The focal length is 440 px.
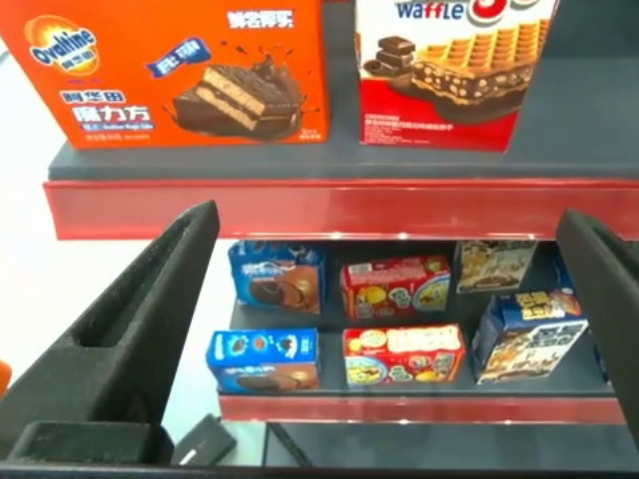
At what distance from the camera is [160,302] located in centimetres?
9.4

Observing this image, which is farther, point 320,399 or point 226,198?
point 320,399

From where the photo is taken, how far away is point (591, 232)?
0.350ft

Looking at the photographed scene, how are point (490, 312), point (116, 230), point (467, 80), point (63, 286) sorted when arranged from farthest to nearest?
point (63, 286), point (490, 312), point (116, 230), point (467, 80)

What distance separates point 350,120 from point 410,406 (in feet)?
1.41

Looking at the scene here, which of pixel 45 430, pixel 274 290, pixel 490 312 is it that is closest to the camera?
pixel 45 430

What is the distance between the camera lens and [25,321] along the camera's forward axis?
1.43 metres

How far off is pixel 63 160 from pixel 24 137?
7.083ft

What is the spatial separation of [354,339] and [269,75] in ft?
1.23

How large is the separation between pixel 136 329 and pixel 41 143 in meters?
2.33

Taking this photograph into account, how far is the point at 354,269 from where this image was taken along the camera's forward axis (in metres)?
0.60

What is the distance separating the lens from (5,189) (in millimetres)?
1873

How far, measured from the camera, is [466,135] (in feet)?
0.88

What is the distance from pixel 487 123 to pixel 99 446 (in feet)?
0.85

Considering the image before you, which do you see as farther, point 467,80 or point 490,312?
point 490,312

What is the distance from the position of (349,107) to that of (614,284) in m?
0.25

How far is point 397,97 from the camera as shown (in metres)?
0.26

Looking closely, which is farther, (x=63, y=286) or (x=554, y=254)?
(x=63, y=286)

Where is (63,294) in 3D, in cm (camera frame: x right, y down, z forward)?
(-84.2, 18.3, 149.9)

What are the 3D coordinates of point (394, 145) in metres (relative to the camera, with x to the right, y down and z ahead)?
(0.050, -0.061, 0.281)

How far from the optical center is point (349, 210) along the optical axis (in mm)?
281

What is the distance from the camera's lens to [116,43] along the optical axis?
249 mm

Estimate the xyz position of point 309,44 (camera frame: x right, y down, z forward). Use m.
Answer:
(-0.005, -0.106, 0.239)
